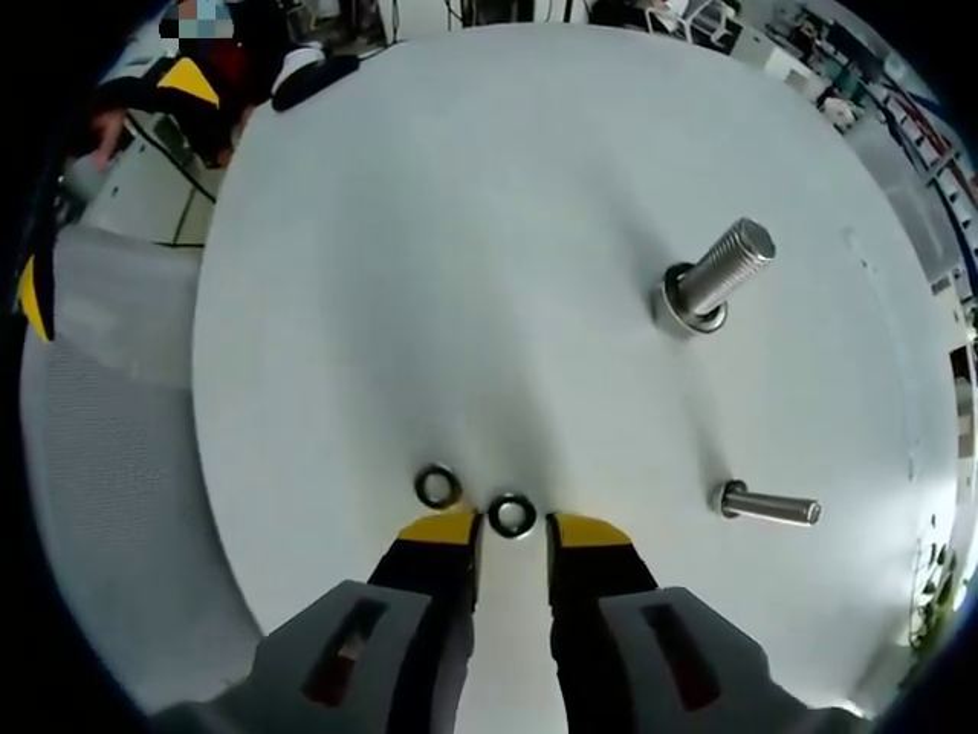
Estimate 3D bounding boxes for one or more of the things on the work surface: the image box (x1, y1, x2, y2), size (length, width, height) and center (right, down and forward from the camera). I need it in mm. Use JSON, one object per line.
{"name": "silver metal bolt", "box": [653, 217, 776, 336], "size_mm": [34, 28, 67], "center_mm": [88, -31, 106]}

